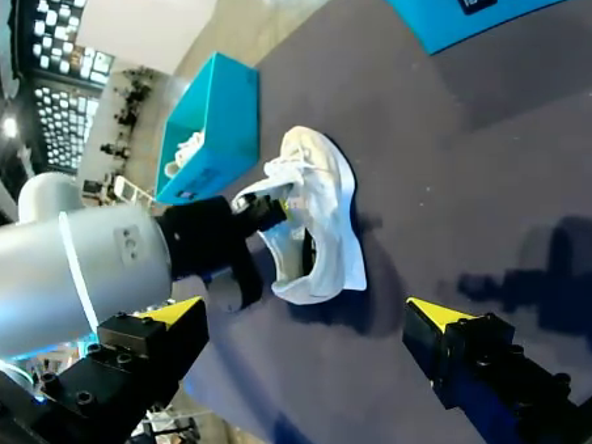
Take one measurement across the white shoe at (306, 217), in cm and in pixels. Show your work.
True size ≈ 20.5 cm
Edges: (279, 157), (340, 292)
Size in the image = √((340 - 279)² + (292 - 157)²) = 148 px
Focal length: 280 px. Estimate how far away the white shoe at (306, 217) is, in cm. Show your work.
Distance = focal length · true size / size in the image = 280 · 20.5 / 148 = 38.8 cm
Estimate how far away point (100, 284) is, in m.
0.140
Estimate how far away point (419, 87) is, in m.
0.349
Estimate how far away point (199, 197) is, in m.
0.752
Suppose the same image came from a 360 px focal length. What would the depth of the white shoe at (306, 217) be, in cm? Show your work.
Distance = focal length · true size / size in the image = 360 · 20.5 / 148 = 49.9 cm
